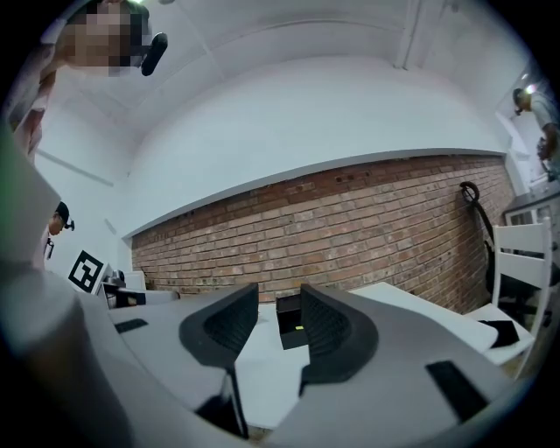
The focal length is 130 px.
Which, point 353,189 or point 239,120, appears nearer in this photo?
point 353,189

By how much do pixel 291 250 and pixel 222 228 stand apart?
0.478 metres

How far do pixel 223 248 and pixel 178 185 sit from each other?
0.592 m

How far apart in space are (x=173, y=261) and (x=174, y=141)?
1.171 m

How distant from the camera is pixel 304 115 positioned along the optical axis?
720 mm

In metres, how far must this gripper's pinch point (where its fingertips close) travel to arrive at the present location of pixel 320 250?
0.623

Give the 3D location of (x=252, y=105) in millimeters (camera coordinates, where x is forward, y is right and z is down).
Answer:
(845, -234, -942)

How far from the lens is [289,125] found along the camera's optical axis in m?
0.724

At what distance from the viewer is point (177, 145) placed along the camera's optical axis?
960 millimetres

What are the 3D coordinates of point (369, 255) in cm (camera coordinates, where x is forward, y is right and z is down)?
(61.8, 47.4, 18.3)

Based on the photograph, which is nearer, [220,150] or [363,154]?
[363,154]

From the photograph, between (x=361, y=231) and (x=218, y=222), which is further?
(x=218, y=222)

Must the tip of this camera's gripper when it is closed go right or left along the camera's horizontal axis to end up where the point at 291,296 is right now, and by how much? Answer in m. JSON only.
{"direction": "right", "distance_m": 0.054}

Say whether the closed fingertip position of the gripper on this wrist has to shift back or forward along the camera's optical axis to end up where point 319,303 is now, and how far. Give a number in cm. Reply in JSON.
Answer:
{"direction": "back", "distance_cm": 2.5}

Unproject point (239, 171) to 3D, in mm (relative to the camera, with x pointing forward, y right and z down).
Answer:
(722, -246, -292)

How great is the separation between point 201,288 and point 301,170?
100.1cm

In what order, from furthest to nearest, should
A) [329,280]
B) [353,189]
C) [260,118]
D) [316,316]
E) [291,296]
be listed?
[260,118] > [353,189] > [329,280] > [291,296] > [316,316]

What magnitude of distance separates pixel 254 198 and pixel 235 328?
0.800m

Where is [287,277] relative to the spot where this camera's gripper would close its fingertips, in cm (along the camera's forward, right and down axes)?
(58.0, 4.0, 25.4)

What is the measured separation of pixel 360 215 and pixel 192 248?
3.734 ft

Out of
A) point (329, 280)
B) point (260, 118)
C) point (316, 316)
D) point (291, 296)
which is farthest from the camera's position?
point (260, 118)

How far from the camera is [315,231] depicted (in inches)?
27.85

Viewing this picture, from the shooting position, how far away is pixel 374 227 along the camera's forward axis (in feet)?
2.102

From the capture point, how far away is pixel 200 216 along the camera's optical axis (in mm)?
895

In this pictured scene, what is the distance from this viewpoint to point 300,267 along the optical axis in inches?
26.94

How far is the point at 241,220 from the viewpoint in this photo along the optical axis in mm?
815

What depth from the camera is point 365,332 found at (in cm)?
4.1
